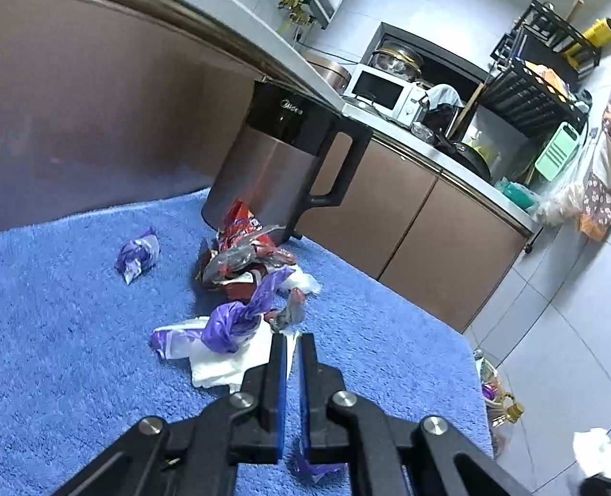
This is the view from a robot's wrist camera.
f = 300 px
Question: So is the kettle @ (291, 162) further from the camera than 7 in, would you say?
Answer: Yes

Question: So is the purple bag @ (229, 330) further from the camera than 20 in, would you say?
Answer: No

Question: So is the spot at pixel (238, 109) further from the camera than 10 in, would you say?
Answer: Yes

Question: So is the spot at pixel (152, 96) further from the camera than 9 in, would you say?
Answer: Yes

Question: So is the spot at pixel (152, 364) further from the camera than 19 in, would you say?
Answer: No

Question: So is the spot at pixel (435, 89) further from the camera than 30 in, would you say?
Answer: Yes

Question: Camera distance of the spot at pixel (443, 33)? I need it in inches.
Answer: 49.1 in

